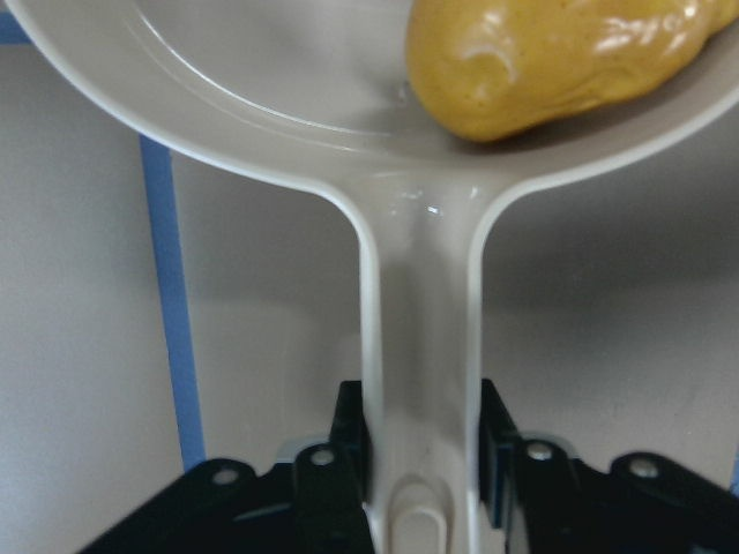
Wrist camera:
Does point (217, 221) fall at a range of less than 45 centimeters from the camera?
Yes
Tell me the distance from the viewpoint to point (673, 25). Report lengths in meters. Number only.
0.130
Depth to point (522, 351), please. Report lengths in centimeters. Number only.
22.0
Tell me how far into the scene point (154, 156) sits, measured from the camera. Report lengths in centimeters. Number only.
19.5
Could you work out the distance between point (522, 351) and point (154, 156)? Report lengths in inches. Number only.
6.3
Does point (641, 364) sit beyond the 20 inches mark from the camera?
No
